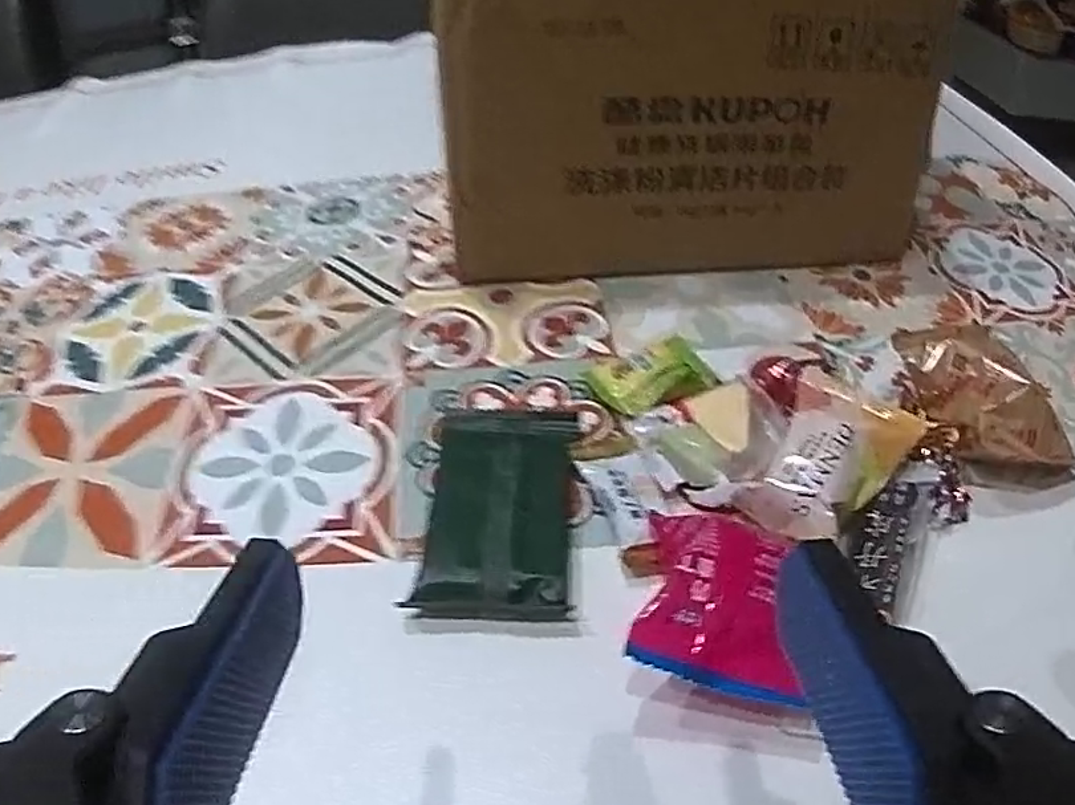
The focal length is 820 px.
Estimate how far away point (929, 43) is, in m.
0.32
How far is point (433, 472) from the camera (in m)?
0.29
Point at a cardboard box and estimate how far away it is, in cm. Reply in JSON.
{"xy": [662, 93], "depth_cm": 32.7}
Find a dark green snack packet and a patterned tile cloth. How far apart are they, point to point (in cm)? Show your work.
Dark green snack packet: pixel (499, 505), depth ≈ 26.6 cm
Patterned tile cloth: pixel (167, 379), depth ≈ 33.4 cm
Gap across the image ≈ 15.5 cm
Depth gap = 33.4 − 26.6 = 6.8 cm
Straight-line distance = √(gap across the image² + depth gap²) = √(15.5² + 6.8²) = 16.9 cm
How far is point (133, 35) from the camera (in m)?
1.47
